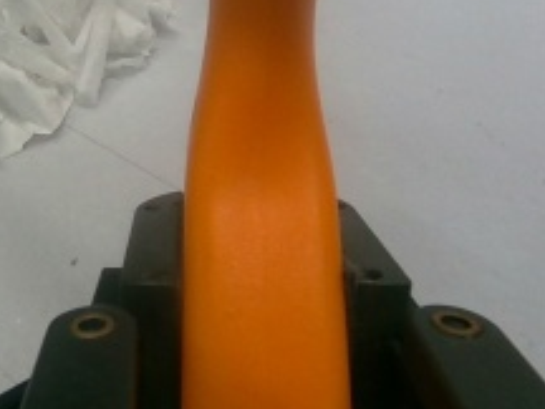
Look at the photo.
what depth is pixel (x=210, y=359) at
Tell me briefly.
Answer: 0.072 m from the camera.
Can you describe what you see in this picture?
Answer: A long, smooth orange object runs up the middle of the view between black gripper parts, over a pale grey surface with crumpled whitish material in the upper left corner.
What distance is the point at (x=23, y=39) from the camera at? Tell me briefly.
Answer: Somewhere near 0.228 m.
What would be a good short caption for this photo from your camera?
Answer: A smooth orange object between dark gripper parts, with crumpled white material nearby.
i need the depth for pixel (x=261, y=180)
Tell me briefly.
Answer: Close to 0.083 m.
